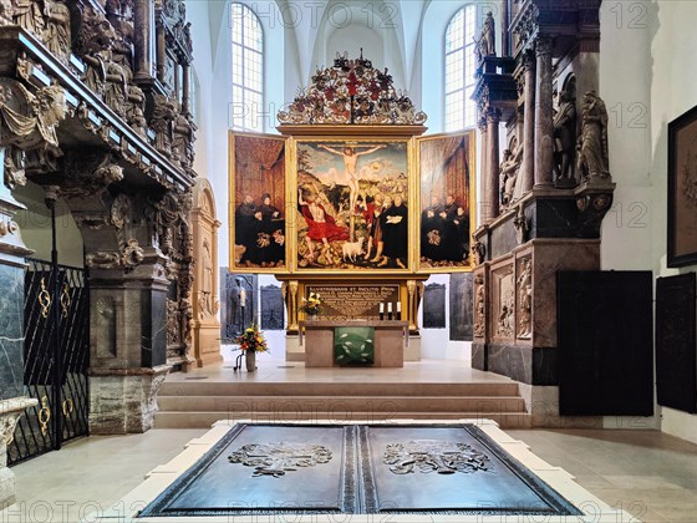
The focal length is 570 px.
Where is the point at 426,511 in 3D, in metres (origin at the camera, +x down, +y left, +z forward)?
(1.49, -0.46, 3.43)

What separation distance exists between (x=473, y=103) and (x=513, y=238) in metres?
10.9

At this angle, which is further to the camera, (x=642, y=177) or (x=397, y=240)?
(x=397, y=240)

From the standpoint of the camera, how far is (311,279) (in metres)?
16.0

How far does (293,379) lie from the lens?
10479 millimetres

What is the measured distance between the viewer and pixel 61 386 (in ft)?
27.1

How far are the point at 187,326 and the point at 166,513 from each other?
30.2 feet

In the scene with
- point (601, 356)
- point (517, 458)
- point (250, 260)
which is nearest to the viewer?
point (517, 458)

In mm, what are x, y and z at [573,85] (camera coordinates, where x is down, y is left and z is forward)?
(-3110, -3967, 10124)

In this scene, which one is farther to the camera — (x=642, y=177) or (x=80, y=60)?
(x=642, y=177)

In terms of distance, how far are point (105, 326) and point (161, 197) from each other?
7.46 ft

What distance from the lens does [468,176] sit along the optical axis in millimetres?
15384

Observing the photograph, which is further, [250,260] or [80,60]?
[250,260]

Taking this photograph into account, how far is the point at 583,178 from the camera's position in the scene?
9.19 metres

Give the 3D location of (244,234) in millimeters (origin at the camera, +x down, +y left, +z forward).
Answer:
(-726, 2817, 15561)

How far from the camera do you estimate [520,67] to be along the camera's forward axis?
11922 millimetres

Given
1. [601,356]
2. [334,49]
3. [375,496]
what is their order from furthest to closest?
[334,49]
[601,356]
[375,496]

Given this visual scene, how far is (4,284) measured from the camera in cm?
530

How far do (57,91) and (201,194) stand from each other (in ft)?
29.8

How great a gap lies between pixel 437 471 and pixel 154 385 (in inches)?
252

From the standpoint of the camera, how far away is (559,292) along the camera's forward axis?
9094 mm

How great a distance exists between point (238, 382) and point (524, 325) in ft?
16.5

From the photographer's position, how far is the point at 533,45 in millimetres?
10180
